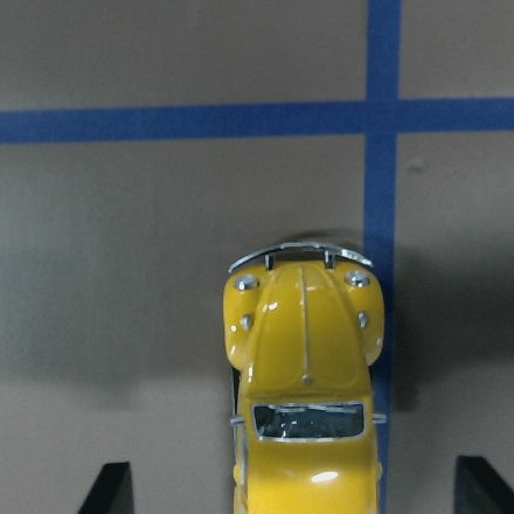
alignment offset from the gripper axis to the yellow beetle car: Right by 0.1 inches; up by 2.1 inches.
